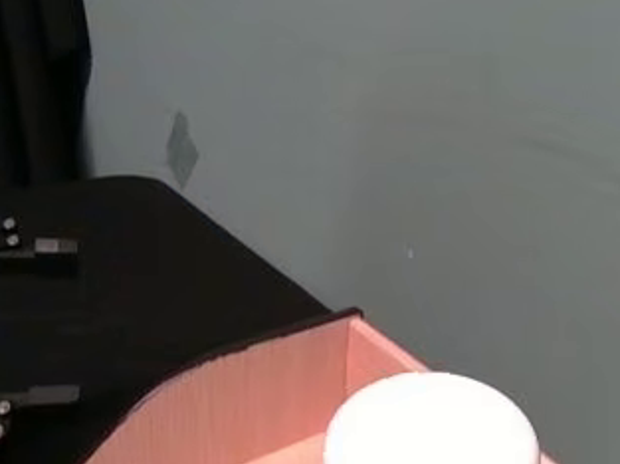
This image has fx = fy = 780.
1. Am I right that the point at x=401, y=131 is closer to the camera than the point at x=525, y=439, or not?
(a) Yes (b) No
b
2. Pick the nearer of the point at x=361, y=78 and the point at x=153, y=393.
(a) the point at x=361, y=78 (b) the point at x=153, y=393
b
3. For the point at x=181, y=413 and the point at x=393, y=90, which is farther from the camera?
(a) the point at x=393, y=90 (b) the point at x=181, y=413
a
